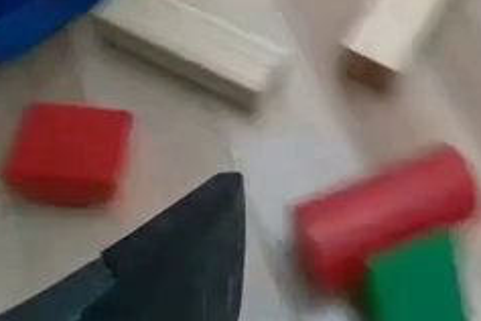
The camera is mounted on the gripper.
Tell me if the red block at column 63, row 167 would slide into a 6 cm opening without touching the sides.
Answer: Yes.
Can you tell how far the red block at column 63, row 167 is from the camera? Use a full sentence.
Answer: The distance from the camera to the red block at column 63, row 167 comes out to 21.6 cm.
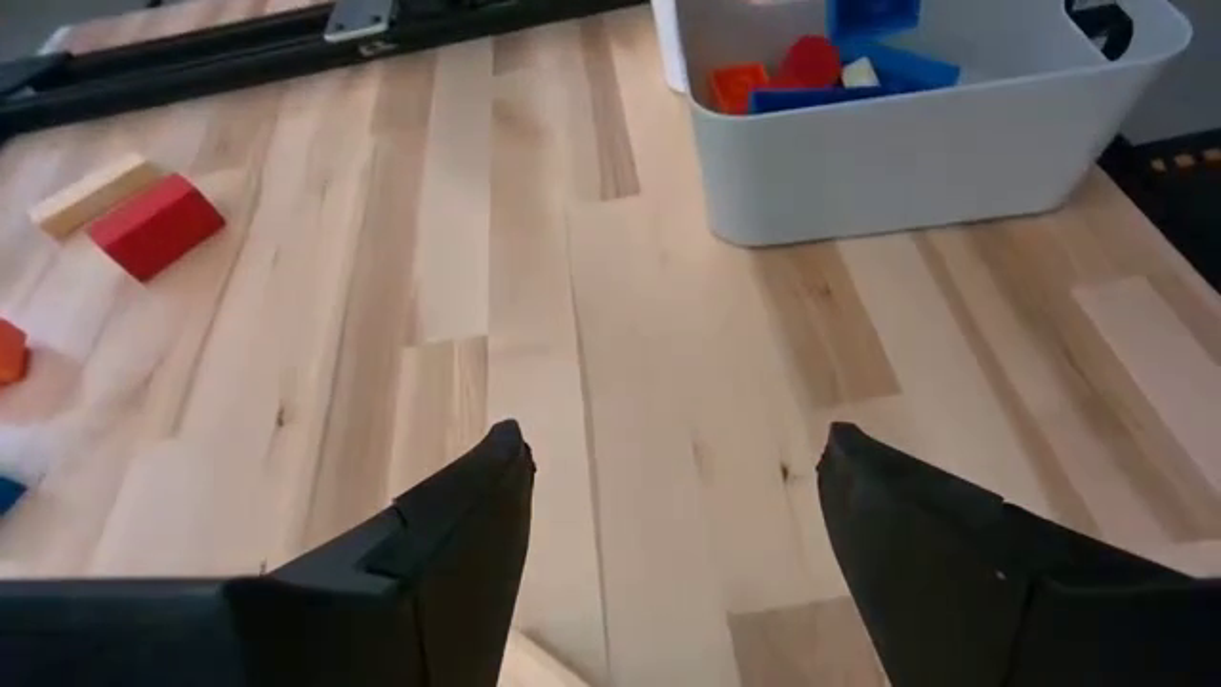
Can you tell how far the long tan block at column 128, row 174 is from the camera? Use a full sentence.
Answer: The distance from the camera to the long tan block at column 128, row 174 comes out to 41.2 cm.
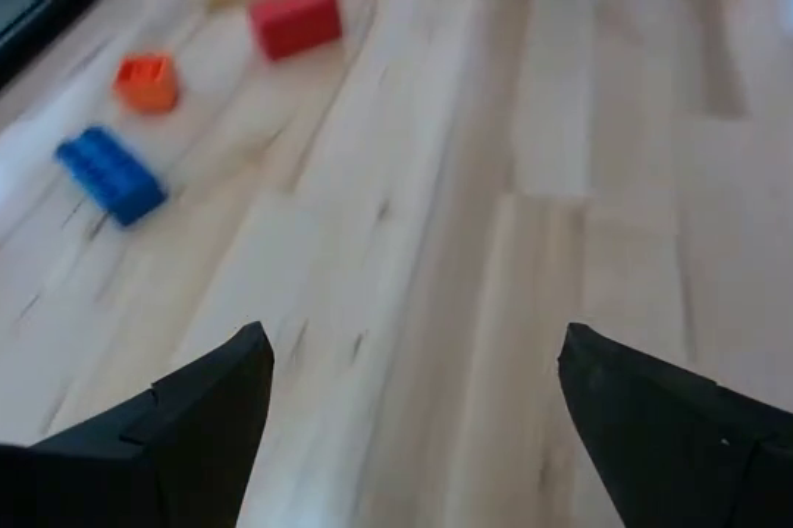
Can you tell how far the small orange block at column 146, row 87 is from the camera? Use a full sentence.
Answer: The distance from the camera to the small orange block at column 146, row 87 comes out to 29.9 cm.
